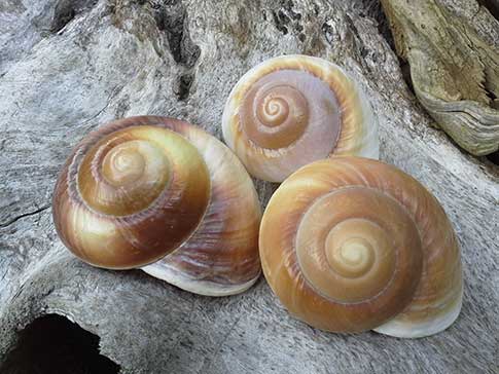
Operator: Guess how far the small snail shell @ [162, 204] is from the lens. In mm, please. Roughly is fine.
Robot: About 239 mm
Operator: The point at [340, 238] is how far from the camera (mm)? Roughly is fine.
Robot: About 228 mm
Operator: If you stretched a string from the point at [340, 238] straight to the small snail shell @ [162, 204], how long would it be (mm)? Roughly is fine.
Robot: About 47 mm
Operator: Depth-wise, how much farther is the point at [467, 184] than the point at [143, 155] (mm)? Roughly is fine.
Robot: About 40 mm
Operator: Please report the distance between the lens and the point at [116, 241]. In mm, please. Roughly is fine.
Robot: About 238 mm
